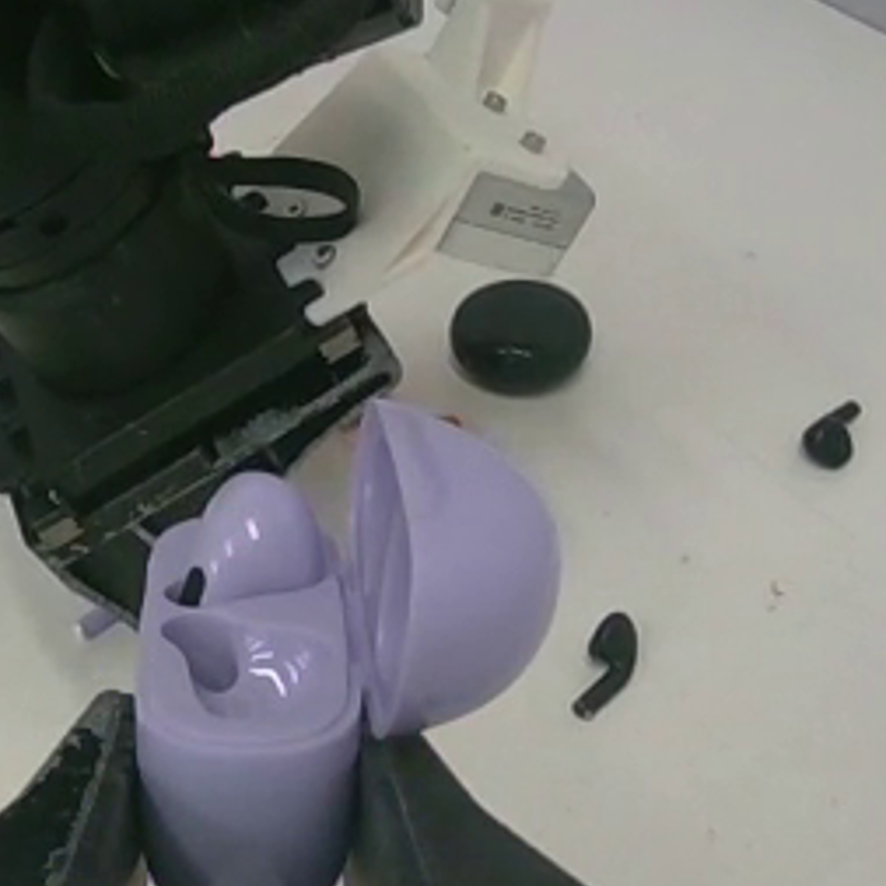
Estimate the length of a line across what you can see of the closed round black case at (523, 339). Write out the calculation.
Actual span ≈ 4.8 cm
Endpoints: (450, 339), (590, 339)
Apparent span = 590 - 450 = 140 px
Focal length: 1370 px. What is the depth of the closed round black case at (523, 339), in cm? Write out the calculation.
Distance = focal length · actual span / apparent span = 1370 · 4.8 / 140 = 47.0 cm
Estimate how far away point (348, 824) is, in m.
0.12
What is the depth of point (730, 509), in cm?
43.1
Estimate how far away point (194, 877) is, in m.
0.12
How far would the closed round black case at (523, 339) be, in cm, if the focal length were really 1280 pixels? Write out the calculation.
Distance = focal length · actual span / apparent span = 1280 · 4.8 / 140 = 43.9 cm
